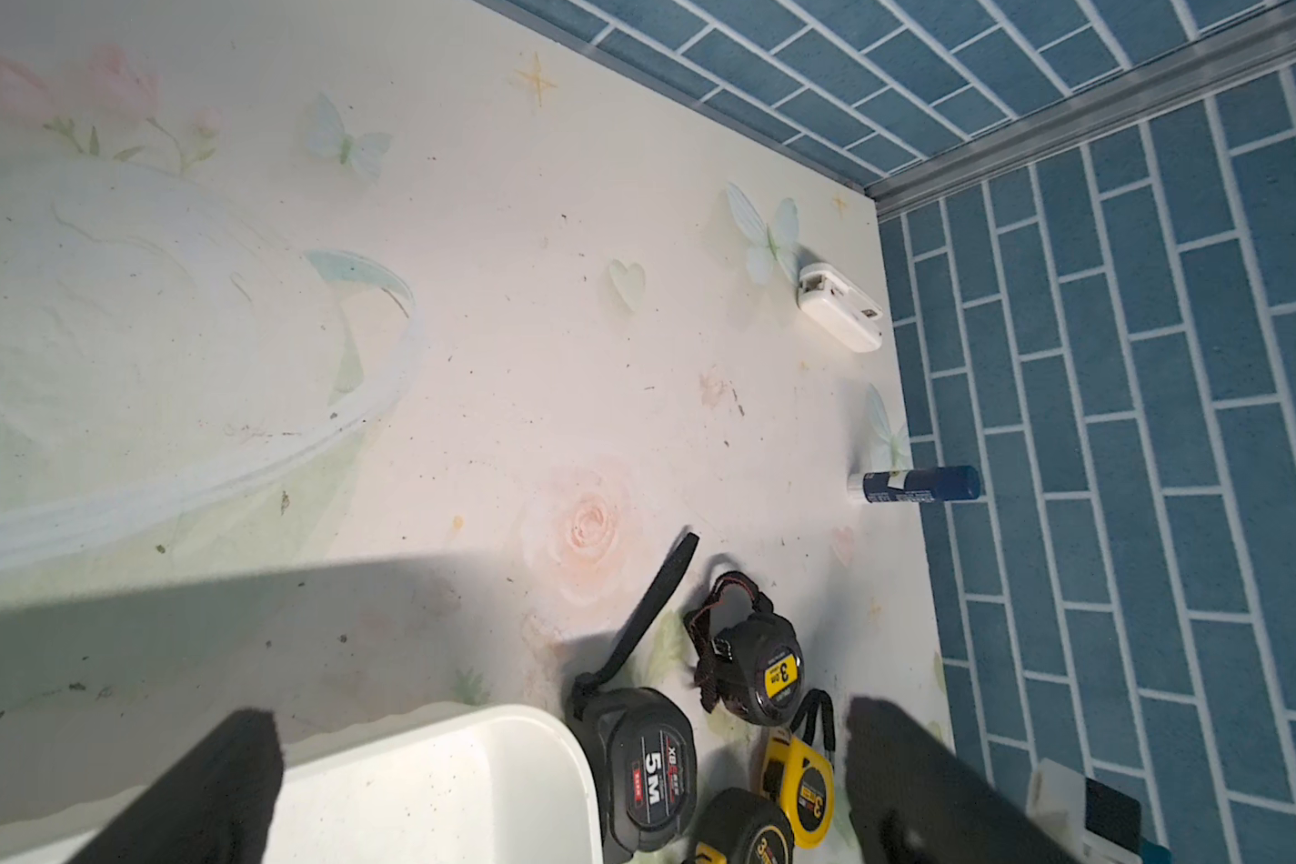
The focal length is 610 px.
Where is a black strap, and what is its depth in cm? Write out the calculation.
Position in the image: (667, 580)
Edge pixels: (571, 709), (698, 541)
Size in the image = sqrt((698 - 571)**2 + (709 - 541)**2) = 211 px
Actual size ~ 13.2 cm
Distance from the camera = focal length * actual size / size in the image = 610 * 13.2 / 211 = 38.2 cm
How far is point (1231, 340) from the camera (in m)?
0.48
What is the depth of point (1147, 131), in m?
0.52
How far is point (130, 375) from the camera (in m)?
0.24
